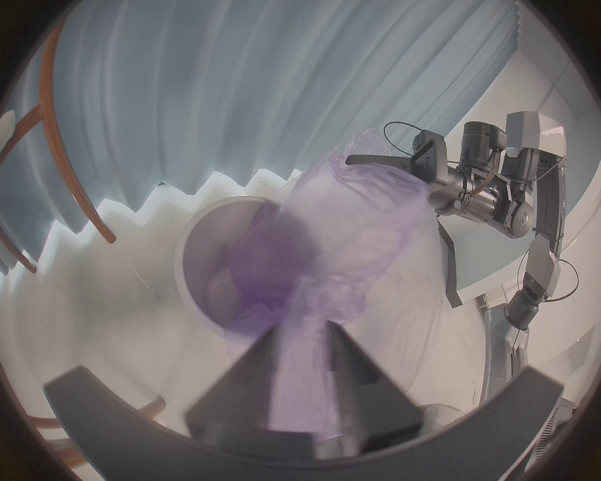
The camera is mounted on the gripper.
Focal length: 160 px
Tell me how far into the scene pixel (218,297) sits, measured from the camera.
36 cm.
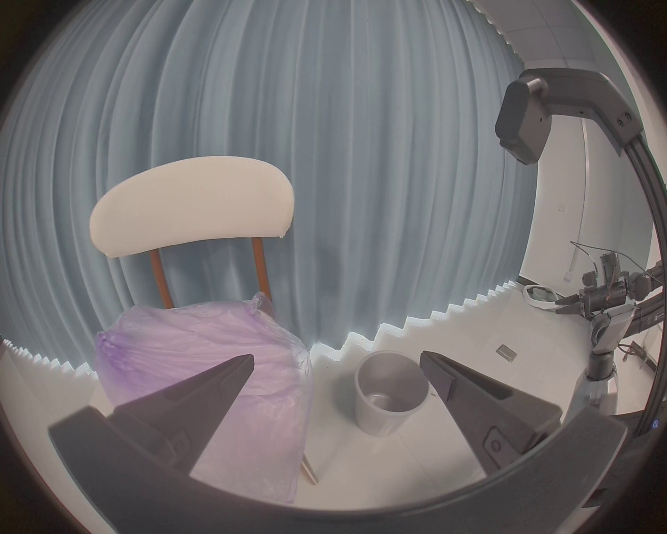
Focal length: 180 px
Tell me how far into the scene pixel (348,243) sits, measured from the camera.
68 cm.
